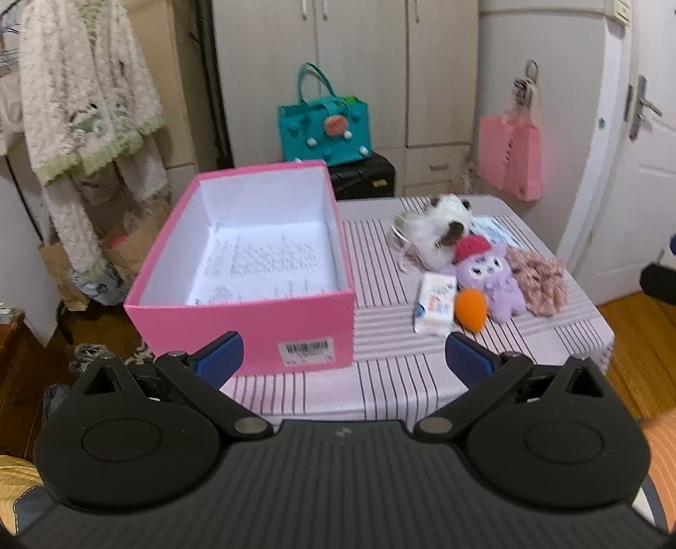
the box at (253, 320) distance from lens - 23.8 cm
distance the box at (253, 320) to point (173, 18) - 119.3 cm
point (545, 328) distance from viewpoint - 31.9 cm
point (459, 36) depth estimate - 96.0 cm
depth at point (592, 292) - 102.0 cm
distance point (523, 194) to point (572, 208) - 18.3 cm
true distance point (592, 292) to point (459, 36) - 119.5 cm
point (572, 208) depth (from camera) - 78.7 cm
